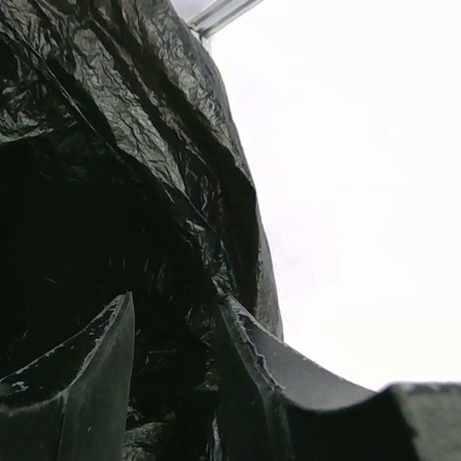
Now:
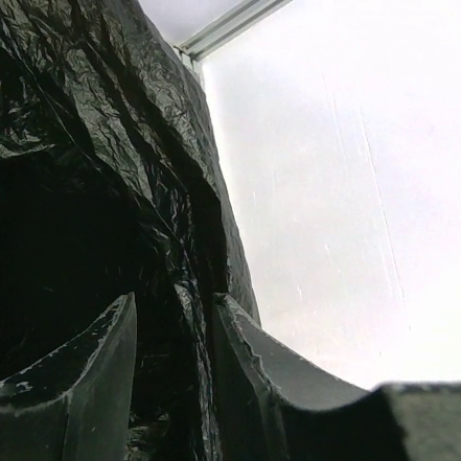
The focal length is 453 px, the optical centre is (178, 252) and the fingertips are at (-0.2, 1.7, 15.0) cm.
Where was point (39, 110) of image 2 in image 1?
[35, 90]
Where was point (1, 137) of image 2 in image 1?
out of view
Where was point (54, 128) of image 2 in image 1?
[52, 110]
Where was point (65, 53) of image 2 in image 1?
[72, 35]
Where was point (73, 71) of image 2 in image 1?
[84, 55]
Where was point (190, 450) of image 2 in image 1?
[198, 452]
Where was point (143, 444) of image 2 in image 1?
[148, 445]
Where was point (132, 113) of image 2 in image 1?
[151, 97]
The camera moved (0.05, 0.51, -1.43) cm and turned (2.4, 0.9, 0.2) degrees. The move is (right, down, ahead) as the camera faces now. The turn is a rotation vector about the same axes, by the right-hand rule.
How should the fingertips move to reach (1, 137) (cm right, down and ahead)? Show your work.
Same point in image 1: out of view, so can't triangulate
Depth ≈ 16.7 cm
Right of the camera = (x - centre x) × depth / focal length = (1 - 178) × 16.7 / 453 = -6.5 cm
Down from the camera = (y - centre y) × depth / focal length = (137 - 252) × 16.7 / 453 = -4.2 cm
From the fingertips = (right, down, depth) - fingertips = (-6.5, -4.2, 16.7) - (-0.2, 1.7, 15.0) = (-6.3, -5.9, 1.7) cm
Between the fingers? no
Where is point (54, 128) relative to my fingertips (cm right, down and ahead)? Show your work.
Same point in image 1: (52, 110)
Lens distortion: small
Corrected for the turn = (52, 110) rotated by (-2.4, -0.9, -0.2) degrees = (45, 130)
Shift in x = 45 - 54 = -9 px, too small to triangulate
Depth ≈ 16.7 cm
Right of the camera = (x - centre x) × depth / focal length = (54 - 178) × 16.7 / 453 = -4.6 cm
Down from the camera = (y - centre y) × depth / focal length = (128 - 252) × 16.7 / 453 = -4.6 cm
From the fingertips = (right, down, depth) - fingertips = (-4.6, -4.6, 16.7) - (-0.2, 1.7, 15.0) = (-4.4, -6.3, 1.7) cm
Between the fingers? no
